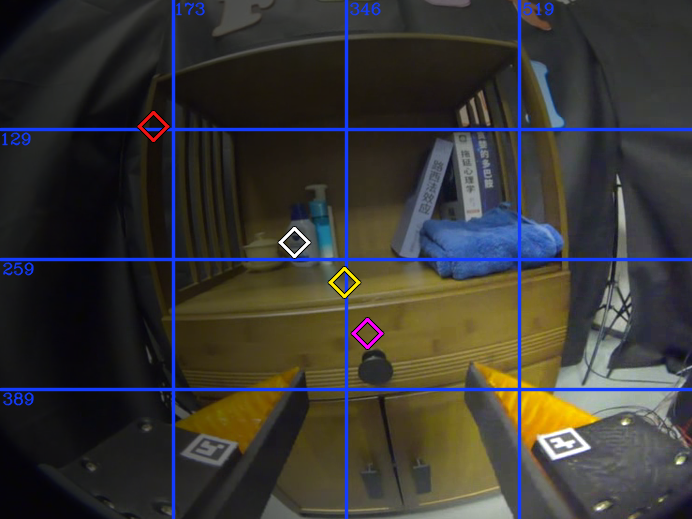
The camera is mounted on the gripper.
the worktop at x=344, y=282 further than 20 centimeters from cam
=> Yes
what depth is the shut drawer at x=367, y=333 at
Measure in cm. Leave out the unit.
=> 34.2
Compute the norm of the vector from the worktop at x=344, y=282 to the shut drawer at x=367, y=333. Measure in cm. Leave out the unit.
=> 11.1
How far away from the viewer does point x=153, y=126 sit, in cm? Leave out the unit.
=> 33.5
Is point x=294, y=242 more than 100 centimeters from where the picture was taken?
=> No
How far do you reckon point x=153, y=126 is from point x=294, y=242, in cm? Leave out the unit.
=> 37.2
